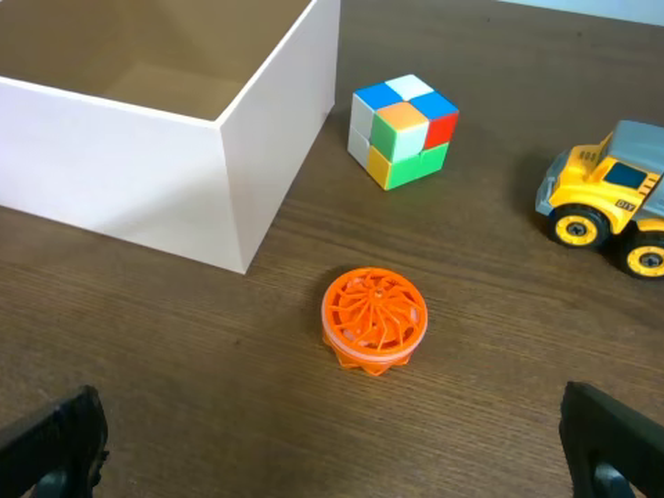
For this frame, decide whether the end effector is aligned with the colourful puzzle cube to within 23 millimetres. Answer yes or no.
no
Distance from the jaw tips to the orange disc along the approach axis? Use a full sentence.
For the fingertips to be even with the orange disc, the arm must advance 119 millimetres.
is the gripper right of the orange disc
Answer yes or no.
no
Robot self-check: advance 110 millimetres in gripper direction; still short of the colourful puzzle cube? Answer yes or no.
yes
